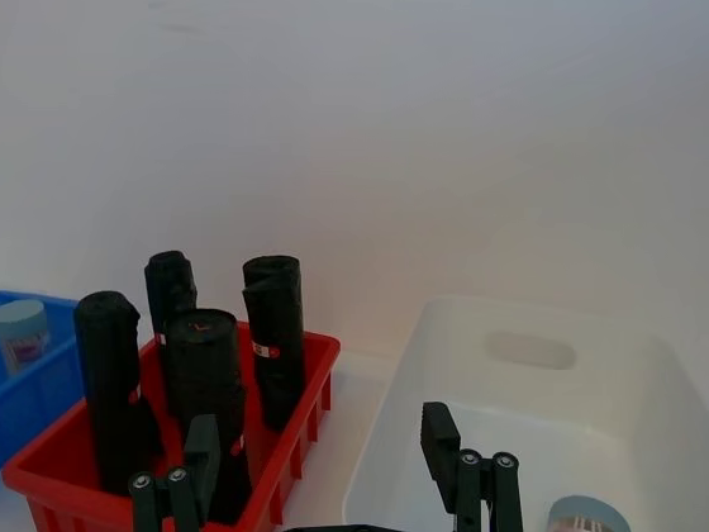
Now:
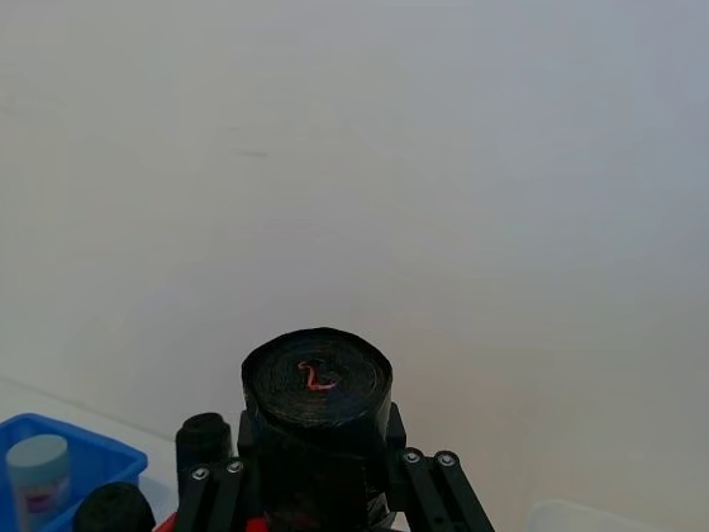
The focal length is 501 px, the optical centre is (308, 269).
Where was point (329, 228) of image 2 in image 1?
[259, 97]
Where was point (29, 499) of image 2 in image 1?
[17, 351]
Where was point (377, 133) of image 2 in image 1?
[295, 4]
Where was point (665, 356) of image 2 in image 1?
[528, 179]
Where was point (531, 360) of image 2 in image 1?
[430, 195]
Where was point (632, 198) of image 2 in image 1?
[502, 49]
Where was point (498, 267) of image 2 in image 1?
[401, 119]
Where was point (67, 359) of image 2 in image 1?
[24, 250]
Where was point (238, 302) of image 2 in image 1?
[183, 174]
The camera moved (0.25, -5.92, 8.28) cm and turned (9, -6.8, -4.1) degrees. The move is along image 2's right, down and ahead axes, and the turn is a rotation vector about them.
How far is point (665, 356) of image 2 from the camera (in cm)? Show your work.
Match in image 1: (528, 179)
Lens distortion: small
Without the rotation = (528, 179) rotated by (-9, 6.8, 4.1) degrees = (603, 274)
Disparity in y = 274 - 356 = -82 px
Pixels from centre = 274 - 269 = 5 px
Depth = (focal length * move down - pixels from centre * move ahead) / disparity = (501 * (-5.92) - 5 * 8.28) / (-82) = (-2965.92 - 41.4) / (-82) = -3007.32 / (-82) = 36.7 cm
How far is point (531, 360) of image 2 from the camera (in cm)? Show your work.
Match in image 1: (430, 195)
Lens distortion: small
Without the rotation = (430, 195) rotated by (-9, 6.8, 4.1) degrees = (496, 284)
Disparity in y = 284 - 360 = -76 px
Pixels from centre = 284 - 269 = 15 px
Depth = (focal length * move down - pixels from centre * move ahead) / disparity = (501 * (-5.92) - 15 * 8.28) / (-76) = (-2965.92 - 124.2) / (-76) = -3090.12 / (-76) = 40.7 cm
